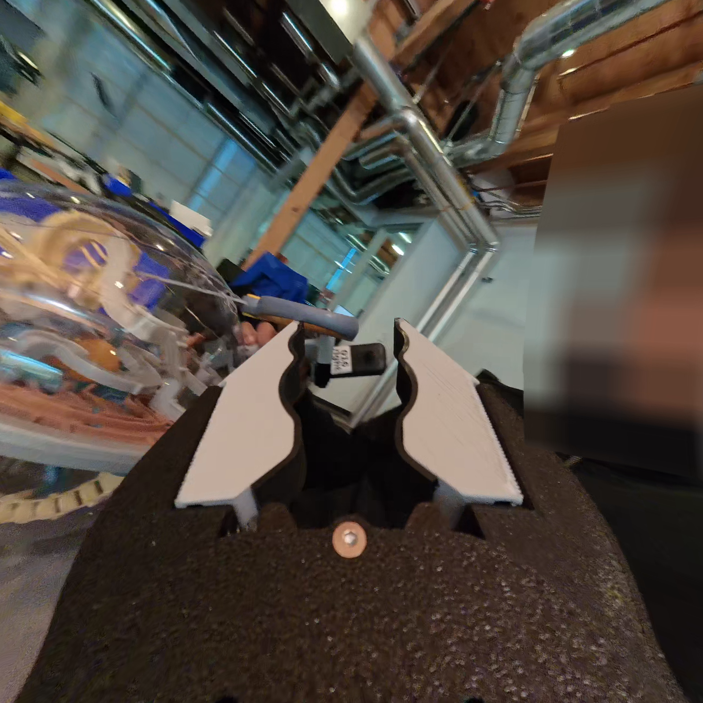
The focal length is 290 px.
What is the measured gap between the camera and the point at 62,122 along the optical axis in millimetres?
4634

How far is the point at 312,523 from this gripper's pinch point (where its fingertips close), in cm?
27.7

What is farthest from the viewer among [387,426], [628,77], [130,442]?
[628,77]

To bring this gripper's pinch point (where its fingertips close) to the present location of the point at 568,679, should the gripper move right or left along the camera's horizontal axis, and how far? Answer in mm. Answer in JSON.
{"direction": "right", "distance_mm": 28}

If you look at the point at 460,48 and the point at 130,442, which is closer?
the point at 130,442

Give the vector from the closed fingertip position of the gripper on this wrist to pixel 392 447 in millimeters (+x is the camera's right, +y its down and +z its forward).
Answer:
(57, 148, 258)

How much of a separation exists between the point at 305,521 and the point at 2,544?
9.45 inches

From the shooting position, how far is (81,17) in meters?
4.390

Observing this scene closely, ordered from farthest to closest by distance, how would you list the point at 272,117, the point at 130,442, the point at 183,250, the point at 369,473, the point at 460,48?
1. the point at 272,117
2. the point at 460,48
3. the point at 369,473
4. the point at 183,250
5. the point at 130,442

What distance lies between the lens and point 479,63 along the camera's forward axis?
8.564 ft

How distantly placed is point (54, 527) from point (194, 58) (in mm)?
5900

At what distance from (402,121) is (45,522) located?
291.9 cm

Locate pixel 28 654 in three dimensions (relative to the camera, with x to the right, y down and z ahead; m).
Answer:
(-0.153, 0.143, 0.140)

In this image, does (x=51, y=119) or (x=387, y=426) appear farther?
(x=51, y=119)

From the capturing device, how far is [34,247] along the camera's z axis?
125mm

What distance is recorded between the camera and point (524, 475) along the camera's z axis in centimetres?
6.7

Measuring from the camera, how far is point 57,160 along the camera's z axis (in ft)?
4.893

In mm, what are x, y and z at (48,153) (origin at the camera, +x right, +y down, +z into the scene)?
(-3544, -2311, 3450)

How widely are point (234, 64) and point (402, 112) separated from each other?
2.966m

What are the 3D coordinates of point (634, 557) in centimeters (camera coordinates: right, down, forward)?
(19.5, 14.2, 20.4)

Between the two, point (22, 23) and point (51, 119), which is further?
point (51, 119)

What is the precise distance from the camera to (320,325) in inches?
7.15

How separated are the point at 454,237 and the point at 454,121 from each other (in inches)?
43.32

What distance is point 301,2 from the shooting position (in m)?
2.074

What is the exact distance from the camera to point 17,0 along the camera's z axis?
397.3cm

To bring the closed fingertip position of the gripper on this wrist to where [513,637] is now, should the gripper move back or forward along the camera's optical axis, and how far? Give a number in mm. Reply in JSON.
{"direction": "back", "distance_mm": 111}

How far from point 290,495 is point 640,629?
6.7 centimetres
